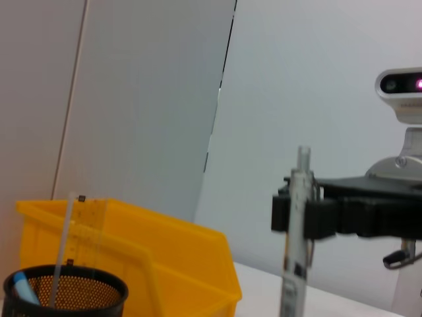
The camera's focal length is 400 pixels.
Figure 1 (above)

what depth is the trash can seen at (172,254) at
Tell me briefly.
About 48.3 cm.

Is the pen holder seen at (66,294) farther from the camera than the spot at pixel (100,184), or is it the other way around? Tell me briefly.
The spot at pixel (100,184) is farther.

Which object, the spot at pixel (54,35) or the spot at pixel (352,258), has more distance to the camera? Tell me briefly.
The spot at pixel (352,258), it's more distant.

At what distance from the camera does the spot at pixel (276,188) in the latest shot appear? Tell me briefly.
Maybe 79.9 cm.

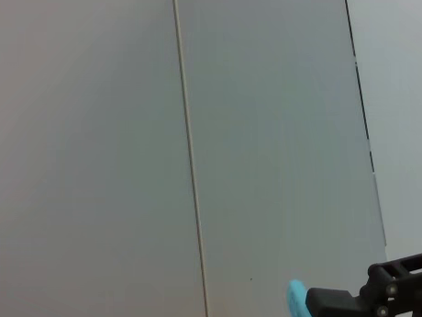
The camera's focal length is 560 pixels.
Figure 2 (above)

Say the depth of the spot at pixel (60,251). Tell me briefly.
Somewhere near 48.4 cm.

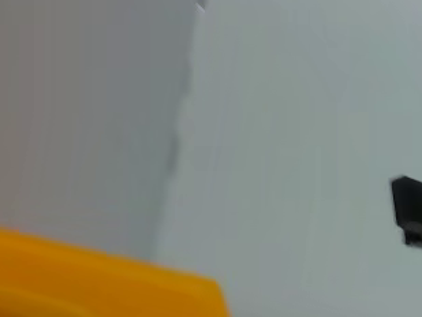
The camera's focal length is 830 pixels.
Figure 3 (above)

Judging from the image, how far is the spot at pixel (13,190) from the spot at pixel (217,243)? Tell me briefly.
28.8 cm

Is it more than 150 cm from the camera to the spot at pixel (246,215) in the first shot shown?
Nope

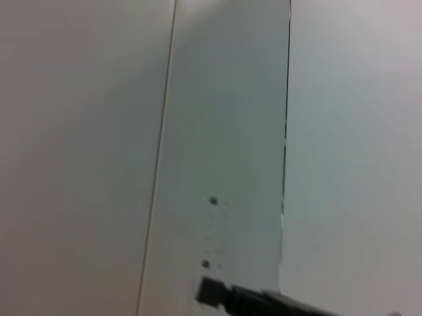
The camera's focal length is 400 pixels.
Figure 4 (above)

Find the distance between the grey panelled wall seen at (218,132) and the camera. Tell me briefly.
That's 70.6 cm.

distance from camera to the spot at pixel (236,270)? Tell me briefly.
The spot at pixel (236,270) sits about 71.8 cm away.

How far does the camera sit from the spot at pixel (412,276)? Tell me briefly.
Approximately 71.6 cm.

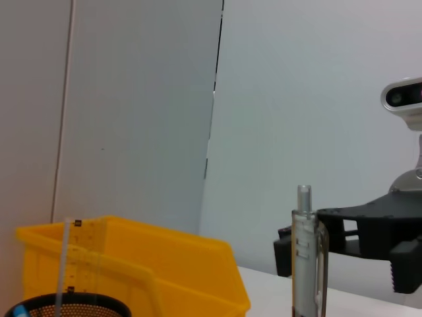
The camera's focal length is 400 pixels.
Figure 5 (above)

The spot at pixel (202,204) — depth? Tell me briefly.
It's roughly 85.8 cm from the lens.

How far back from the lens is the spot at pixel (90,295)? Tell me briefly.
It's about 31.7 cm away.

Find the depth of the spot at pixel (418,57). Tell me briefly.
It's about 69.8 cm away.

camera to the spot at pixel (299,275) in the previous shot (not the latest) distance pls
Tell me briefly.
Estimated at 82.7 cm.

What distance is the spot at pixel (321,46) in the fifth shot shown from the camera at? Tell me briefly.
It's 76.3 cm away.

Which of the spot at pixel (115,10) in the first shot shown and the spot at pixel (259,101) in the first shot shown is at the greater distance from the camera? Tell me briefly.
The spot at pixel (259,101) in the first shot shown, by depth.

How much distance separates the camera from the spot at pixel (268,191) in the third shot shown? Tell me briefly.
Depth: 87.8 cm.

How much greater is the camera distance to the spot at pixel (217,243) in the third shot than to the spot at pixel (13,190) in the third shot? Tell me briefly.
The spot at pixel (217,243) in the third shot is farther by 22.8 cm.

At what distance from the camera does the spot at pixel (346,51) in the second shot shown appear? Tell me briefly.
92.8 cm or so.

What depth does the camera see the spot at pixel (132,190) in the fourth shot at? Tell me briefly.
About 53.1 cm.

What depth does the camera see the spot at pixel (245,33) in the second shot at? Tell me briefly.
It's roughly 74.1 cm from the lens.

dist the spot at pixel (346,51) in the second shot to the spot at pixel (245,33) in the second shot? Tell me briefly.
25.8 cm

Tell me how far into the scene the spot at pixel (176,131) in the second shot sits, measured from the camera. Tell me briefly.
Approximately 61.3 cm.

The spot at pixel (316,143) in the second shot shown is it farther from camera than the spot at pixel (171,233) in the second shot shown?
Yep

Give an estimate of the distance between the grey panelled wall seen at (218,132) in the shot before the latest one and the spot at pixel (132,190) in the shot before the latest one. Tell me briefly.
That's roughly 22.9 cm.

